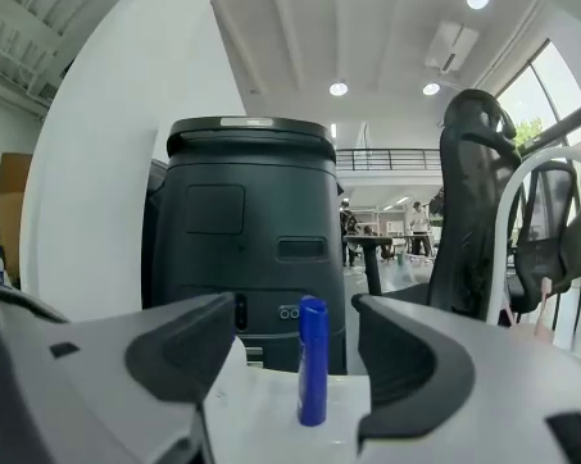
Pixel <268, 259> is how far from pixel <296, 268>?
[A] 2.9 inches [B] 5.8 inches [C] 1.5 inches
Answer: A
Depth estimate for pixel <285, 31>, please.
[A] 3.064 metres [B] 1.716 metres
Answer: A
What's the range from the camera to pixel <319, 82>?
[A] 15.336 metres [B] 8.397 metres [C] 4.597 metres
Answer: C
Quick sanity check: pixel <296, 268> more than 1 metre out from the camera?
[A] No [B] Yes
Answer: A
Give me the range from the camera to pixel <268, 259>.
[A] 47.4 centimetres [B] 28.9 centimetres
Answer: A
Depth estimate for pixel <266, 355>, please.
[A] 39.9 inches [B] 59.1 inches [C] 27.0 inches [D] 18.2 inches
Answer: D
